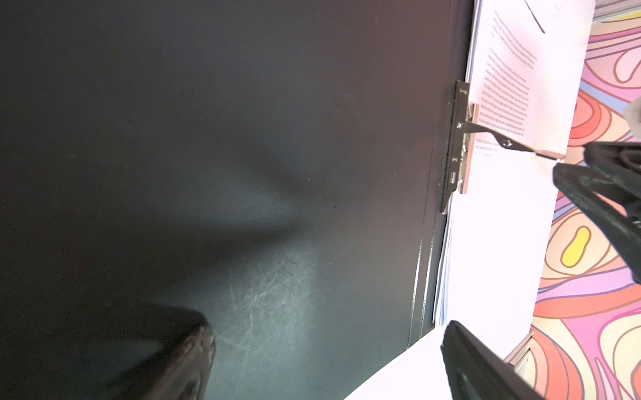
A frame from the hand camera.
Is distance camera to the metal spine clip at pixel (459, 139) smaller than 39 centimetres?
yes
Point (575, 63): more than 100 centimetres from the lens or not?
no
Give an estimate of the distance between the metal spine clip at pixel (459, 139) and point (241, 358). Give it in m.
Close to 0.206 metres.
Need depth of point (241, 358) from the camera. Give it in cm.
It's about 10.8 centimetres away.
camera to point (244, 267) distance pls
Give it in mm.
Roughly 102 millimetres.
